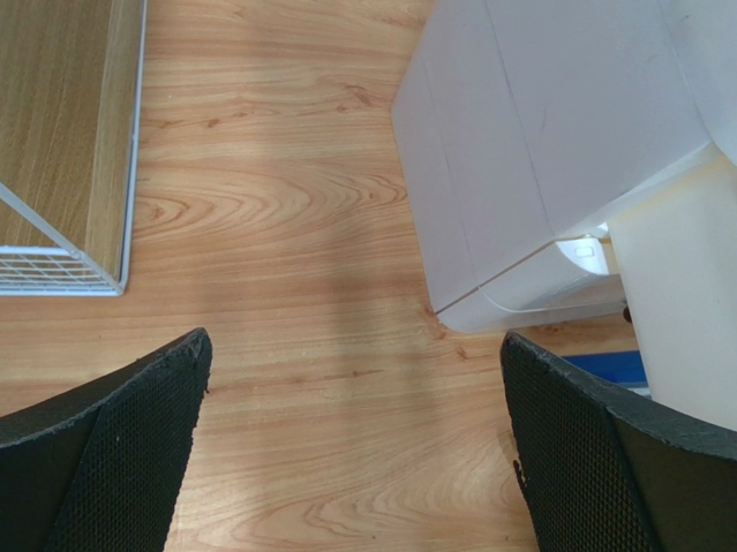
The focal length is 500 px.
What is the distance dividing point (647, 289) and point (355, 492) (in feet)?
0.689

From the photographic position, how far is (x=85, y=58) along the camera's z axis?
336 mm

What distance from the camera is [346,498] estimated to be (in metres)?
0.305

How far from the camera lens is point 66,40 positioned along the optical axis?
337 mm

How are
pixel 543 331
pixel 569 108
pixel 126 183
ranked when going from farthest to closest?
pixel 543 331, pixel 126 183, pixel 569 108

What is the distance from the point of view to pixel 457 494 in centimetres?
31.9

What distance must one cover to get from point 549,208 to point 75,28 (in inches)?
13.43

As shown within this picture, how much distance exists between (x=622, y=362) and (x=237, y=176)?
1.014 feet

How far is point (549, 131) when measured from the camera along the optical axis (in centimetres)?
20.2

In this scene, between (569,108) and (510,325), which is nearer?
(569,108)

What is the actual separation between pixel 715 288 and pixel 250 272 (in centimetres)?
25.7

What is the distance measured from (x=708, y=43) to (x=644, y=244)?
7.2 cm

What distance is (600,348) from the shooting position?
369 mm

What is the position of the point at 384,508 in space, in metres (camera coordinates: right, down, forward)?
(0.010, 0.145, 0.308)

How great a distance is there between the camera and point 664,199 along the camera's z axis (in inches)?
6.72

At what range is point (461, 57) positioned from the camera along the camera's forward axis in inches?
10.48

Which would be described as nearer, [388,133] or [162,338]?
[162,338]

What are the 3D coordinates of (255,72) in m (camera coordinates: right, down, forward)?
(-0.086, -0.154, 0.374)

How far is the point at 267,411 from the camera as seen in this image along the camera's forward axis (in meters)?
0.309

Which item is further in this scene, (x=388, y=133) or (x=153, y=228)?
(x=388, y=133)

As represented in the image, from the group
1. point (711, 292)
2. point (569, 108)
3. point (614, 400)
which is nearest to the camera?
point (614, 400)

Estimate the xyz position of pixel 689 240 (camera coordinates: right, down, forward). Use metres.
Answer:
(0.105, -0.012, 0.164)

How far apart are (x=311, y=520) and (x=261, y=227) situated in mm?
191
